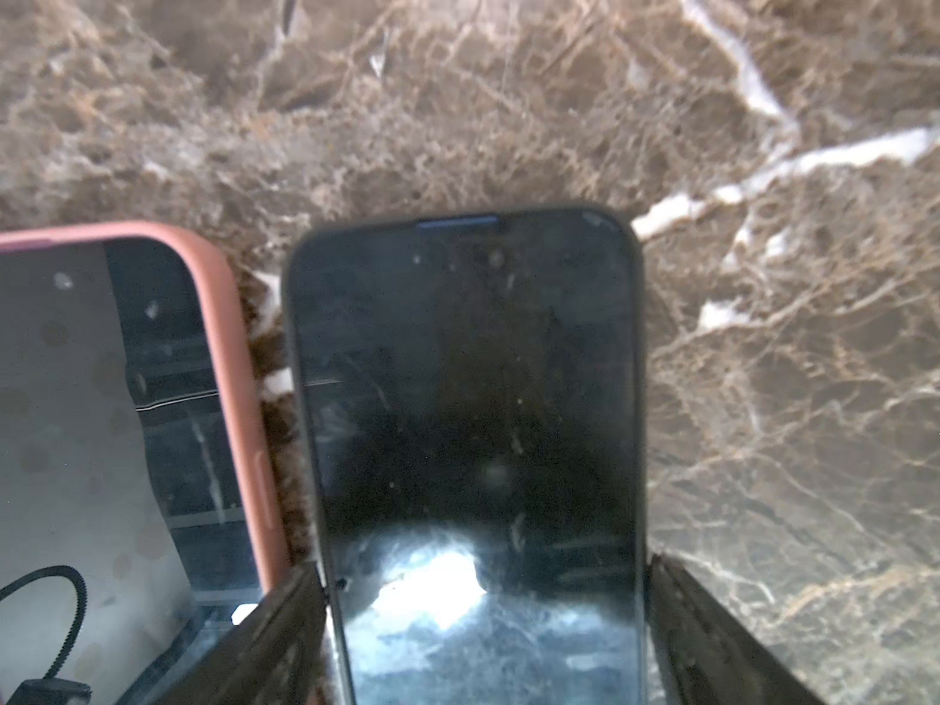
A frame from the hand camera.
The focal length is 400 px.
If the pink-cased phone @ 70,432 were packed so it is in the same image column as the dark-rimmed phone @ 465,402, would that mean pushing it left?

No

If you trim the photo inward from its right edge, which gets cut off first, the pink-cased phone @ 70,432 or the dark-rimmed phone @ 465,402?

The dark-rimmed phone

